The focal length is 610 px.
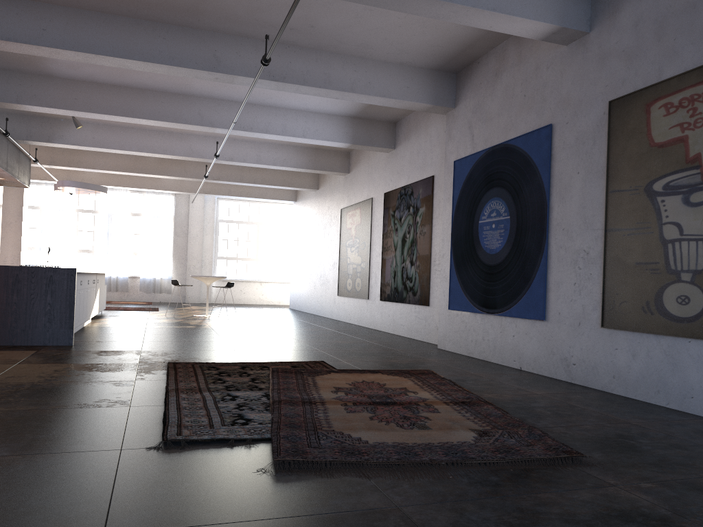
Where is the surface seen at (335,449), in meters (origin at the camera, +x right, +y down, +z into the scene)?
(-0.22, 0.91, 3.18)

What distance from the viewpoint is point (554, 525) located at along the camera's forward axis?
2355mm

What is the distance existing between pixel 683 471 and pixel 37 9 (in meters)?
7.76

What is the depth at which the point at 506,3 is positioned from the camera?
5.68 meters

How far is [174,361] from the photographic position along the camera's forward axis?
644 cm

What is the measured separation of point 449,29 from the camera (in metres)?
7.24

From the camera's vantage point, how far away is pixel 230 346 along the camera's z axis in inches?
317

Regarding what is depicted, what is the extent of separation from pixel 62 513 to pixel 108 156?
14505 mm

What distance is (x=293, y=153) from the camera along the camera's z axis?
13.8 m

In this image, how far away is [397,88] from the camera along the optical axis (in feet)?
27.6

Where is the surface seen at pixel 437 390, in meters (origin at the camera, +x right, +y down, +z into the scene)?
(0.51, 0.96, 5.17)

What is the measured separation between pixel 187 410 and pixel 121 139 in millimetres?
10155

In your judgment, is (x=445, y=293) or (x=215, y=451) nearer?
(x=215, y=451)

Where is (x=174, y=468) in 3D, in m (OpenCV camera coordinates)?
(-0.96, 0.91, 2.88)

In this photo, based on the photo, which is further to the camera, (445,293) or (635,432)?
(445,293)

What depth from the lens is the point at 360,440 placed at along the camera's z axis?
3.42 meters

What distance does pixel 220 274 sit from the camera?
2178 cm

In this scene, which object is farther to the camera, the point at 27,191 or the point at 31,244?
the point at 31,244

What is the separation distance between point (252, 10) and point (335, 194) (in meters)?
8.44

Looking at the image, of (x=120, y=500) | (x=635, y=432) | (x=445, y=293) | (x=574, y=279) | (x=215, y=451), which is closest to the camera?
(x=120, y=500)

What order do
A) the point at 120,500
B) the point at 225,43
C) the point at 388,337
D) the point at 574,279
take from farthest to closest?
the point at 388,337 → the point at 225,43 → the point at 574,279 → the point at 120,500

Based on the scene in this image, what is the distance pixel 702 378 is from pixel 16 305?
24.2ft

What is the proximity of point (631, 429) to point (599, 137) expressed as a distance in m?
2.95
